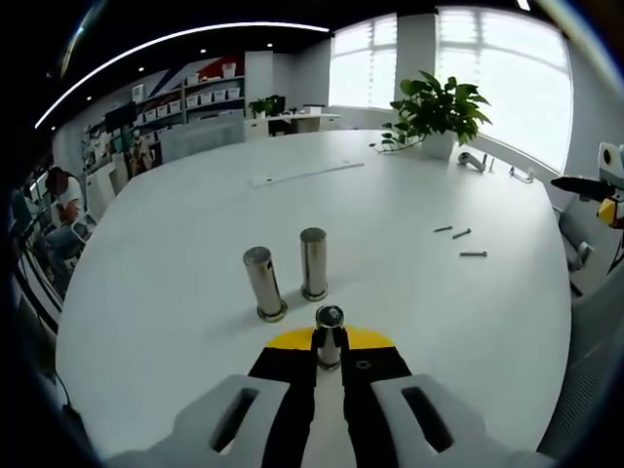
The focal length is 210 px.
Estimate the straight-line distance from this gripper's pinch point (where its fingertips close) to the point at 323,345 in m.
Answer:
0.01

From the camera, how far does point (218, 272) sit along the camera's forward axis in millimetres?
202

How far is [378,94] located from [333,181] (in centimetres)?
325.3

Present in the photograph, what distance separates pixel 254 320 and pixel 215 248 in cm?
12.2

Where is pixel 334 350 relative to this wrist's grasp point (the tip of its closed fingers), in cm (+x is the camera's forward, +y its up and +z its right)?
(-0.5, -0.8, 0.2)

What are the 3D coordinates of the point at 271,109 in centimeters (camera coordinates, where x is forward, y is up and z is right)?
(289.7, 214.2, -89.4)

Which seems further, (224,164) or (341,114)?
(341,114)

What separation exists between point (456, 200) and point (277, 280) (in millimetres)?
390

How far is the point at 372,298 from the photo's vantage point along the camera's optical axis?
182mm

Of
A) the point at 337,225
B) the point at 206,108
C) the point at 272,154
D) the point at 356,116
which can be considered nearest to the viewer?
the point at 337,225

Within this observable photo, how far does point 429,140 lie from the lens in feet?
2.14

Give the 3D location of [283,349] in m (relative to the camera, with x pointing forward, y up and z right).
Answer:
(0.085, -0.052, -0.020)

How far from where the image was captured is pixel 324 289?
0.18 m

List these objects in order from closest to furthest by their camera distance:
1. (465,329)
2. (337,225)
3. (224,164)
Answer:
1. (465,329)
2. (337,225)
3. (224,164)

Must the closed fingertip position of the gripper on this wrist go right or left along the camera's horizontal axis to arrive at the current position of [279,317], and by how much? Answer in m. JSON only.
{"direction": "left", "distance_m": 0.042}

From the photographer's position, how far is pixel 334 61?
3.06 metres

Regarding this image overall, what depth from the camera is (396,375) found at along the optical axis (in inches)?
2.54

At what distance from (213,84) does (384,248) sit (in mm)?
5469

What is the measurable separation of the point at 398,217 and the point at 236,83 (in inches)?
215.79

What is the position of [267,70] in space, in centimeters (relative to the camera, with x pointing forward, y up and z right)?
(384.5, 426.4, -146.4)

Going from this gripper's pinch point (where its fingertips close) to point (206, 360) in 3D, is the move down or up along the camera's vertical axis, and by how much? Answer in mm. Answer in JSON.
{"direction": "down", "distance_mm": 39}

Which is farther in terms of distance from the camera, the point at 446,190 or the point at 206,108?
the point at 206,108

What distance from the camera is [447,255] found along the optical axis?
0.755ft

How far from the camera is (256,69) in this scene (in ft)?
12.11

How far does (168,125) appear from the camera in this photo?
10.262 feet

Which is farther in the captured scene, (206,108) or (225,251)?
(206,108)

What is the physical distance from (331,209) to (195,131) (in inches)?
33.71
